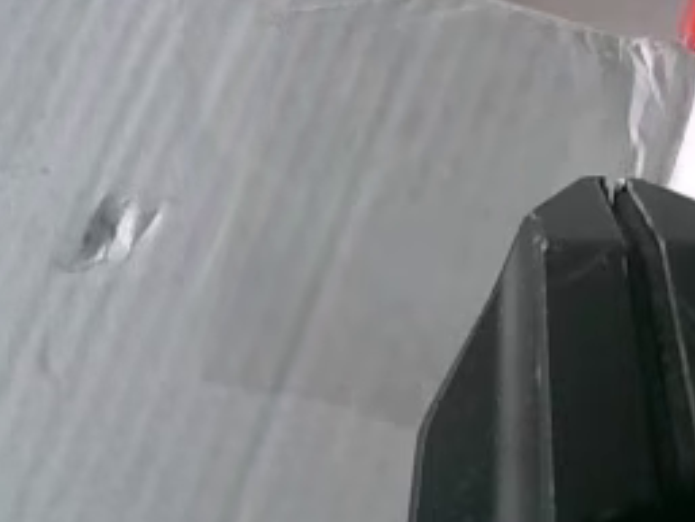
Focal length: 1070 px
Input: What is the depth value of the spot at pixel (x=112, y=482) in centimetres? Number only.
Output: 10.6
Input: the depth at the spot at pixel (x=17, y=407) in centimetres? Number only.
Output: 11.0
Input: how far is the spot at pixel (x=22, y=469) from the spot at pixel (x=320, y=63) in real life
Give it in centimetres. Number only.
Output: 4.9
